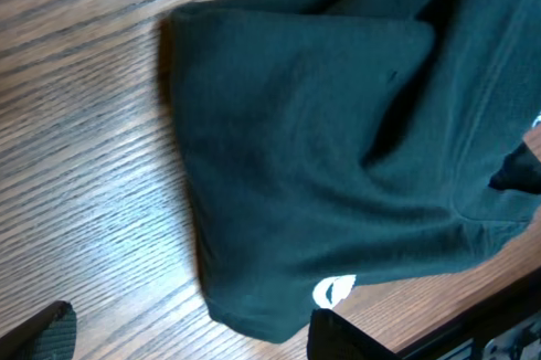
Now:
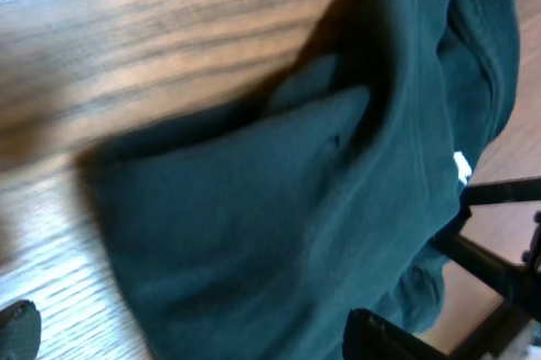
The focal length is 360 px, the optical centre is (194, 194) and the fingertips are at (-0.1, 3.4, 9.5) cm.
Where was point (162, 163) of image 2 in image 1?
[246, 17]
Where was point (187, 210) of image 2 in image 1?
[252, 66]
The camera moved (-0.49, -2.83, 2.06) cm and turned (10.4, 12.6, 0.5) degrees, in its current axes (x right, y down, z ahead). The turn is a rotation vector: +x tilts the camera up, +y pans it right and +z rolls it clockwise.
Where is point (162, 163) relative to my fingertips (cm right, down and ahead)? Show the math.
Match in image 1: (246, 17)
Lens distortion: small
Corrected for the turn = (246, 17) rotated by (-10.4, -12.6, -0.5) degrees = (164, 93)
Parallax in y = 93 - 163 = -70 px
Pixels from centre = 93 - 194 = -101 px
Depth = (focal length × move down - pixels from centre × move ahead) / parallax = (360 × (-2.83) - (-101) × 2.06) / (-70) = (-1018.8 - (-208.06)) / (-70) = -810.74 / (-70) = 11.6 cm
Right of the camera = (x - centre x) × depth / focal length = (162 - 194) × 11.6 / 360 = -1.0 cm
Down from the camera = (y - centre y) × depth / focal length = (163 - 194) × 11.6 / 360 = -1.0 cm
From the fingertips = (right, down, depth) - fingertips = (-1.0, -1.0, 11.6) - (-0.1, 3.4, 9.5) = (-0.9, -4.4, 2.1) cm
Between the fingers? no
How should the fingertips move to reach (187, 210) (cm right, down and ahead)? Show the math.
Match in image 1: (252, 66)
Lens distortion: small
Corrected for the turn = (252, 66) rotated by (-10.4, -12.6, -0.5) degrees = (171, 137)
Parallax in y = 137 - 210 = -73 px
Pixels from centre = 137 - 194 = -57 px
Depth = (focal length × move down - pixels from centre × move ahead) / parallax = (360 × (-2.83) - (-57) × 2.06) / (-73) = (-1018.8 - (-117.42)) / (-73) = -901.38 / (-73) = 12.3 cm
Right of the camera = (x - centre x) × depth / focal length = (187 - 194) × 12.3 / 360 = -0.2 cm
Down from the camera = (y - centre y) × depth / focal length = (210 - 194) × 12.3 / 360 = 0.5 cm
From the fingertips = (right, down, depth) - fingertips = (-0.2, 0.5, 12.3) - (-0.1, 3.4, 9.5) = (-0.1, -2.9, 2.8) cm
Between the fingers? no
